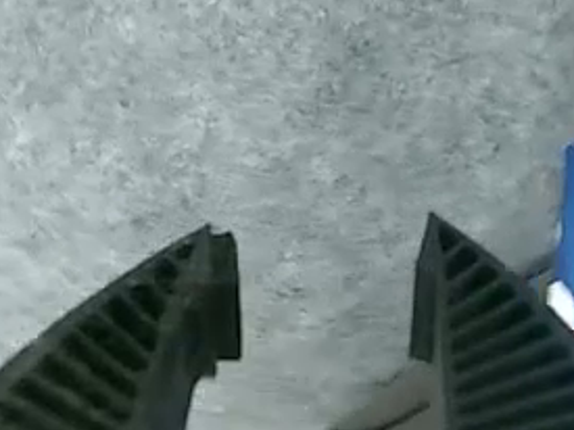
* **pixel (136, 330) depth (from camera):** 0.115 m
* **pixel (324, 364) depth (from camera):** 0.219 m
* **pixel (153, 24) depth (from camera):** 0.196 m
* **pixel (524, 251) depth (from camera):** 0.206 m
